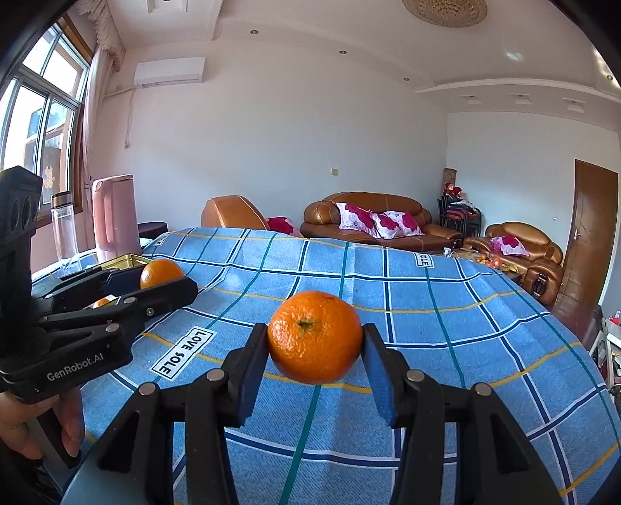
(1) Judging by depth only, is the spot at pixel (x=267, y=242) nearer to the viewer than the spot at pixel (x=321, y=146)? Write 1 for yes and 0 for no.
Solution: 1
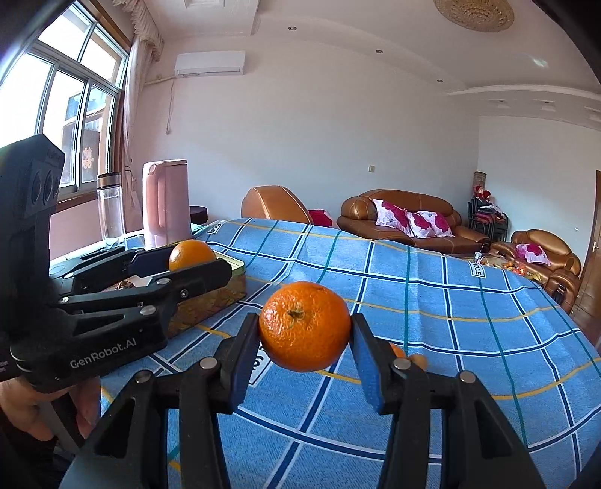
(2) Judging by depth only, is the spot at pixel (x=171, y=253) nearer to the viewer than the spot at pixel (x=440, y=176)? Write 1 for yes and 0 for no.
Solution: 1
